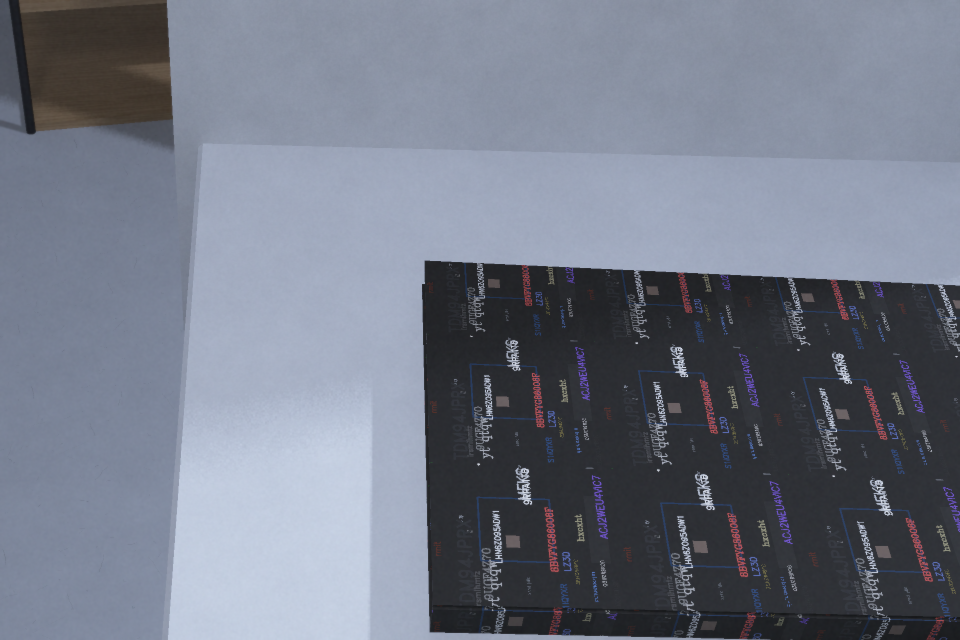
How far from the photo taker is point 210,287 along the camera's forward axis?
1.864 ft

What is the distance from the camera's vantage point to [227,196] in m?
0.608

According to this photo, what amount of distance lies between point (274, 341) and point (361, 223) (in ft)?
0.252

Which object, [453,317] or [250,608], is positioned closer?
[250,608]

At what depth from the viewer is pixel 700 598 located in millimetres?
469

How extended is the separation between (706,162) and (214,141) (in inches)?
8.46

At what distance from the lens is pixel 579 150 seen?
653 millimetres

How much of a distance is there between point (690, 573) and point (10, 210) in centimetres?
131.7

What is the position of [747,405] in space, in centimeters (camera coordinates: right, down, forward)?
(9.6, 3.1, 53.3)

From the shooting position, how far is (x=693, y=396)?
1.749 ft

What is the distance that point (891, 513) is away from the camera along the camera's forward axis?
50.2 centimetres

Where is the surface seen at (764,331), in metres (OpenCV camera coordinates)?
(0.108, 0.004, 0.562)

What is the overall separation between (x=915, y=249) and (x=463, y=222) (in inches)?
7.55

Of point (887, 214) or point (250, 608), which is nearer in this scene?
point (250, 608)

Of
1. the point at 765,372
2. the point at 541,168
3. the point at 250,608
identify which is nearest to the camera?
the point at 250,608

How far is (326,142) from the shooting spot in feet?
2.091

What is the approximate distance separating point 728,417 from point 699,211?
0.435 feet

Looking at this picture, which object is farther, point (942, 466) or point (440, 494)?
point (942, 466)

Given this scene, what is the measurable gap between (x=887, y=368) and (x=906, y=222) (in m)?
0.111

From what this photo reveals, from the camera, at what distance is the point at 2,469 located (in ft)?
4.517

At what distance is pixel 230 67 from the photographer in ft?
1.990

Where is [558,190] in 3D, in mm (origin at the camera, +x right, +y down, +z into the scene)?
(33, -55, 633)

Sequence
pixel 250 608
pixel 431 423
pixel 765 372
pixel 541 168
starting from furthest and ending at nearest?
1. pixel 541 168
2. pixel 765 372
3. pixel 431 423
4. pixel 250 608
